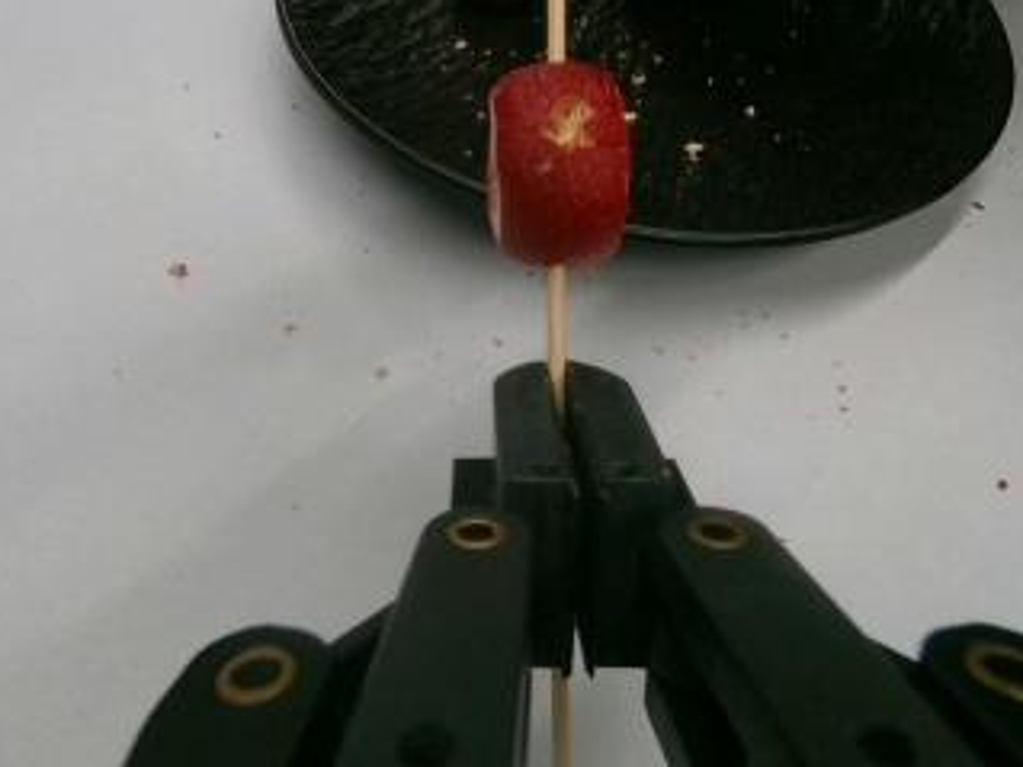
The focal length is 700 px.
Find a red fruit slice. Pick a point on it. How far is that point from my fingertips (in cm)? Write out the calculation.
Where the fingertips would meet: pixel (544, 428), depth ≈ 11.4 cm
Red fruit slice: pixel (556, 107), depth ≈ 8.1 cm
Ahead = object depth - fingertip depth = 8.1 - 11.4 = -3.3 cm
Right of the fingertips ≈ -0.1 cm
Down from the fingertips ≈ -3.9 cm
Total distance = √(ahead² + right² + down²) = √((-3.3)² + (-0.1)² + (-3.9)²) = 5.1 cm
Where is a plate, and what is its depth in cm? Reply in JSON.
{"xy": [816, 104], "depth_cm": 19.3}
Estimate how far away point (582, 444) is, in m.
0.084
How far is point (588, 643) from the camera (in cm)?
8.0
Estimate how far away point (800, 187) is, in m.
0.167
